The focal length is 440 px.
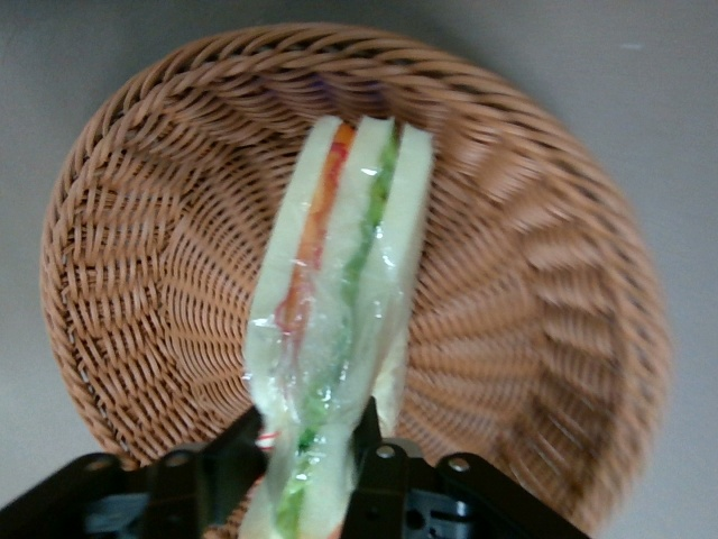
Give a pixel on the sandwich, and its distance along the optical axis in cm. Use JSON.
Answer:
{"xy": [337, 314], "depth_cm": 14.2}

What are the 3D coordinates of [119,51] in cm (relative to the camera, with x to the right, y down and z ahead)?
(-12.4, -11.5, 22.1)

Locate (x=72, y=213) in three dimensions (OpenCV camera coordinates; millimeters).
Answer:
(-130, -28, 194)

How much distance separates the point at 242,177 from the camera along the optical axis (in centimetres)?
21.7

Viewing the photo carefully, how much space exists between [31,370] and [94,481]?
28.7cm

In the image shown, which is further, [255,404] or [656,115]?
[656,115]

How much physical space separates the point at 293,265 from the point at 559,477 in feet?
0.556

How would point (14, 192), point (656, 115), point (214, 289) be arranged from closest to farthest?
1. point (656, 115)
2. point (214, 289)
3. point (14, 192)

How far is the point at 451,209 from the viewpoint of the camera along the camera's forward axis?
19.9 cm

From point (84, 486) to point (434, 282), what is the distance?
160 mm

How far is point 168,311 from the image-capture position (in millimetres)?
251

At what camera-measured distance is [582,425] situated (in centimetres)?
20.2

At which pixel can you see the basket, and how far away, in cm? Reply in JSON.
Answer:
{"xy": [146, 246], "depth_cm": 23.0}

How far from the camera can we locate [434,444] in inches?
9.74

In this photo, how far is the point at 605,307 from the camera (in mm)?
177

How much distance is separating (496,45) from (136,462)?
28.7cm

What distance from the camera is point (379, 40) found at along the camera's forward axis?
14.7 centimetres

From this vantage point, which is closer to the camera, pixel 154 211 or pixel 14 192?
pixel 154 211

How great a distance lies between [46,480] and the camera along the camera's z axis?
4.05 inches
